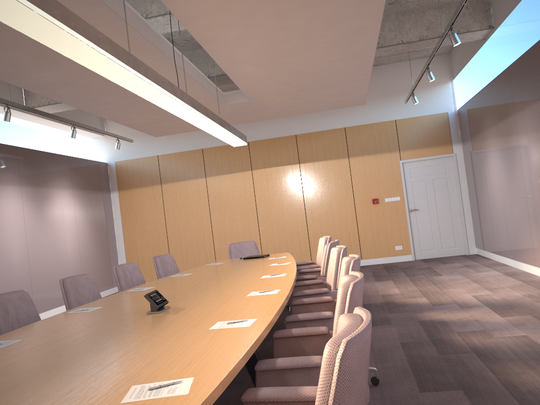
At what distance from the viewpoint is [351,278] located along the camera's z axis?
245 cm

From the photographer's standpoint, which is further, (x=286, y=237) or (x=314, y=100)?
(x=286, y=237)

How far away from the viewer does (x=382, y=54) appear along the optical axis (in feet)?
25.4

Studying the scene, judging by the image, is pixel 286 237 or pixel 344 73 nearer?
pixel 344 73

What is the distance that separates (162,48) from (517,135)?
5.14 metres

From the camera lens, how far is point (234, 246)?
7.57 meters

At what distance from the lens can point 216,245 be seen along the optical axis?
1067cm

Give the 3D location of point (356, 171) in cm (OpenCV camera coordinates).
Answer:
(188, -67, 1018)

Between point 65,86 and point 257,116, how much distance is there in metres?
3.58

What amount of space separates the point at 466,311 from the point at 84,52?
458 cm

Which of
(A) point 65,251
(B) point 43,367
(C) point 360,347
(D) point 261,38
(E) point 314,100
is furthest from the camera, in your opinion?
(A) point 65,251

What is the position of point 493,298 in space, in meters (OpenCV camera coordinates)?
(2.71, 1.16, 5.67)

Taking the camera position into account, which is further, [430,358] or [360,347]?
[430,358]

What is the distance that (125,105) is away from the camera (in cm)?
654

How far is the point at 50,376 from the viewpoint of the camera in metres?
2.01

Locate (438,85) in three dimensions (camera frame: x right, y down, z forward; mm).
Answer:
(3581, -2482, 9939)

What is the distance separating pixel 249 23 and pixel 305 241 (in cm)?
662

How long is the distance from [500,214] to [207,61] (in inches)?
221

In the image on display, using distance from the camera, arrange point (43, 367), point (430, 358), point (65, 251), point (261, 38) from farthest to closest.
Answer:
point (65, 251)
point (261, 38)
point (430, 358)
point (43, 367)

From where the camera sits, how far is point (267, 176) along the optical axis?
413 inches

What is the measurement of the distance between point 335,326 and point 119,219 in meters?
9.59

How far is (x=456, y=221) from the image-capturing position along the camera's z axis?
990 centimetres

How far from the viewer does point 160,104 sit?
407 cm
